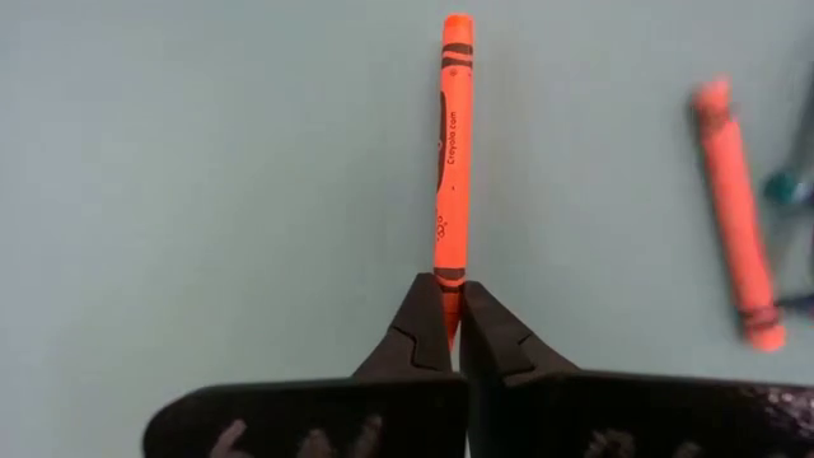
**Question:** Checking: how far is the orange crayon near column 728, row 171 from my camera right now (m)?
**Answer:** 0.122m

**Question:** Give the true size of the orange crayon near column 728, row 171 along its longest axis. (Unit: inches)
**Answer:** 3.2in

